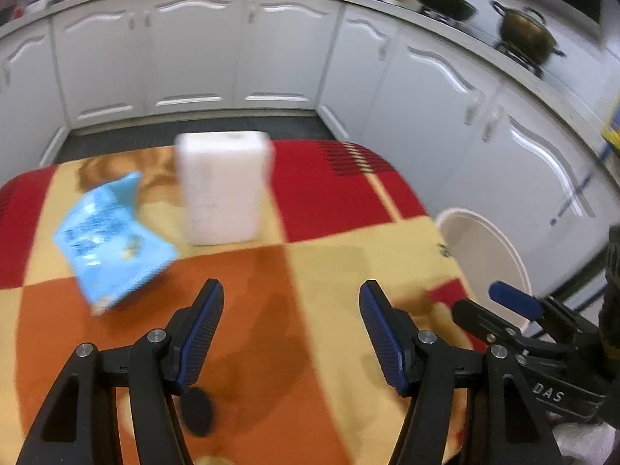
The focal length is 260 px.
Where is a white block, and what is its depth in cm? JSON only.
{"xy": [224, 191], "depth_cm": 16.7}
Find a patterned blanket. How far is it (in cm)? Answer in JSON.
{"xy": [338, 250], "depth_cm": 22.9}
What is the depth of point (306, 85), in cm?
126.1
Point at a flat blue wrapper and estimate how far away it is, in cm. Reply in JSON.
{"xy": [113, 242], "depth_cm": 15.8}
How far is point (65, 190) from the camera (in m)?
0.210
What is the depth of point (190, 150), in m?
0.145
